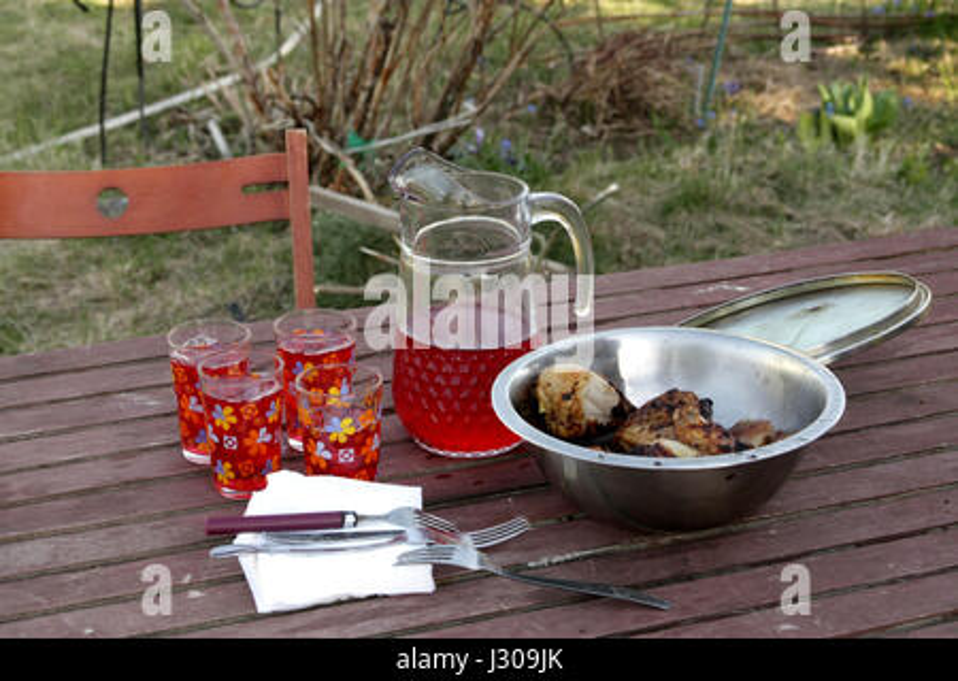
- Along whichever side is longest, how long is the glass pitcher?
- 0.20 m.
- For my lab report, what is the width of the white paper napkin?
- 0.11 m.
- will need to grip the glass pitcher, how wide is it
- 0.13 m.
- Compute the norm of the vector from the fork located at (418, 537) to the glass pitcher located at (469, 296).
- 0.18 m.
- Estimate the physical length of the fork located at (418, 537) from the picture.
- 0.21 m.
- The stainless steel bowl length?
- 0.22 m.
